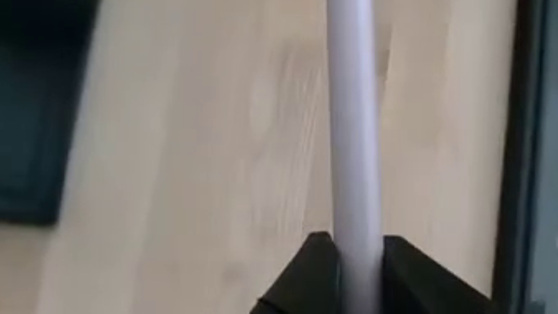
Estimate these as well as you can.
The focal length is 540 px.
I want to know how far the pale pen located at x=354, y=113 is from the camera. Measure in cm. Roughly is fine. Depth: 9 cm.
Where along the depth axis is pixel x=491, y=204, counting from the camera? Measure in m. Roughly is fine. Pixel x=491, y=204 sits about 0.38 m away.
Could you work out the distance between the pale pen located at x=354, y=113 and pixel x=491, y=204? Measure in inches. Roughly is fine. I get 13 in.
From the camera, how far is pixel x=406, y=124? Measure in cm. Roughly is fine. 36 cm from the camera.
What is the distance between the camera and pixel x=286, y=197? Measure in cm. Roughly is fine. The depth is 32 cm.
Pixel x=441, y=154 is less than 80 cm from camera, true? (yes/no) yes
